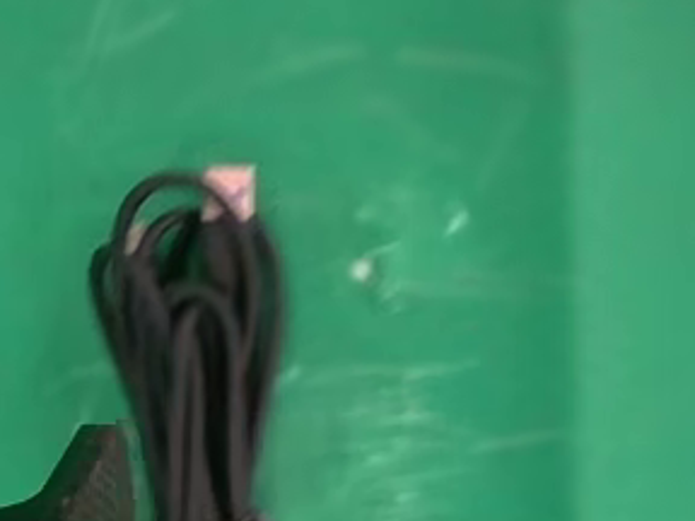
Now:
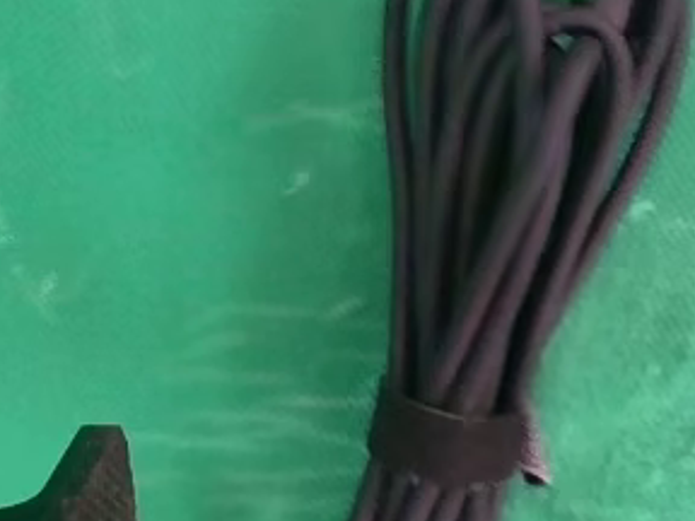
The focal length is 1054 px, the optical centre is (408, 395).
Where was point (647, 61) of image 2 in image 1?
[249, 294]
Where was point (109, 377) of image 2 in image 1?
out of view
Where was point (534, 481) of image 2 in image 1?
out of view
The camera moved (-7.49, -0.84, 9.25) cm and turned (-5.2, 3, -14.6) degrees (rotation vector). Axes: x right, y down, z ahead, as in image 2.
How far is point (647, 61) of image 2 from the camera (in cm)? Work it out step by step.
In image 1: (249, 294)
Lens distortion: small
With the camera's turn undone = (249, 294) rotated by (5.2, -3, 14.6) degrees = (234, 151)
Parallax in x = 234 - 647 = -413 px
Pixels from centre = 234 - 408 = -174 px
Depth = (focal length * move right - pixels from centre * move ahead) / parallax = (1054 * (-7.49) - (-174) * 9.25) / (-413) = (-7894.46 - (-1609.5)) / (-413) = -6284.96 / (-413) = 15.2 cm
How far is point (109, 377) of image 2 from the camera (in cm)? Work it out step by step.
In image 1: out of view, so can't triangulate
Depth ~ 18.1 cm
